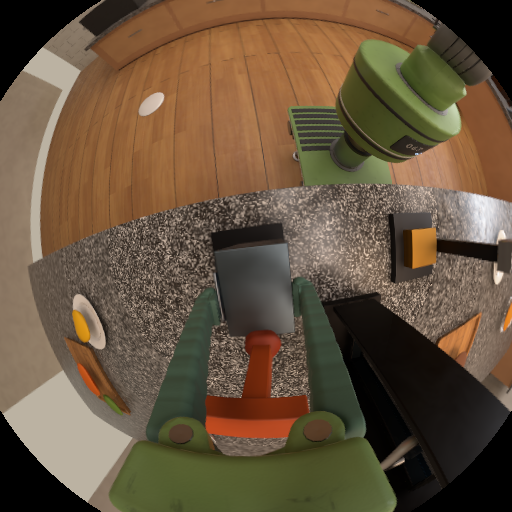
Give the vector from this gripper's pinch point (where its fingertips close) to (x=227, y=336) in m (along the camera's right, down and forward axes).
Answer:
(-0.081, 0.174, 0.246)

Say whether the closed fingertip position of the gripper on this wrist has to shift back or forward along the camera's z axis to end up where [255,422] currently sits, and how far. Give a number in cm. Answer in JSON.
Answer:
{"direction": "back", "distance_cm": 13.4}

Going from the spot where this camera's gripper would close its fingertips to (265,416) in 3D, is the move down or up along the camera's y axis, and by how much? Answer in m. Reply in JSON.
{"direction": "down", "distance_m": 0.064}

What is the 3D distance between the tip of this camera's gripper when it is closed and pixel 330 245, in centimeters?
27.6

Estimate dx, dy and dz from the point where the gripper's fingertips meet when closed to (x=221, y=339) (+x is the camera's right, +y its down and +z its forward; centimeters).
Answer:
(-9.9, 18.7, 25.0)

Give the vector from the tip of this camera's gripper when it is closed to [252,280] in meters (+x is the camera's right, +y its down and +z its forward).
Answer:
(-0.004, -0.025, -0.011)

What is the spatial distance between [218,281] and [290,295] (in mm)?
91

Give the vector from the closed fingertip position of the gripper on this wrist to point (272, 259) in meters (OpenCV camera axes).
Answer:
(0.020, -0.051, -0.016)

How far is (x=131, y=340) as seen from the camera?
1.721 feet

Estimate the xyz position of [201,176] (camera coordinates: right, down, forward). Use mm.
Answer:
(-446, -651, 1331)

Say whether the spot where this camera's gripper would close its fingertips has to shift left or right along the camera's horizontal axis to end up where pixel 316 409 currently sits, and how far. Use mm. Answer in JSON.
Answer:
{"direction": "right", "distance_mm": 24}

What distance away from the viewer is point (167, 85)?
4.015 feet

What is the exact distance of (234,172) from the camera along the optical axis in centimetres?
130.4

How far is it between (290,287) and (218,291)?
8.9cm

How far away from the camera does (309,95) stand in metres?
1.137

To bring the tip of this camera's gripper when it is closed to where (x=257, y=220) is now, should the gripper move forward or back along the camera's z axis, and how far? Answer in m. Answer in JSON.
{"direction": "forward", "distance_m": 0.199}

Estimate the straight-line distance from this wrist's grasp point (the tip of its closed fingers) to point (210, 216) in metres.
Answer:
0.284

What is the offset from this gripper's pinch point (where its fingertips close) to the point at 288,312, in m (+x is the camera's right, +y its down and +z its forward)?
(0.042, 0.016, -0.010)

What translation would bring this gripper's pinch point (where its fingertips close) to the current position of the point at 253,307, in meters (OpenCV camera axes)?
(-0.003, 0.010, -0.006)

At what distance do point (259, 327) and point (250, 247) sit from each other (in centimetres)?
10.5
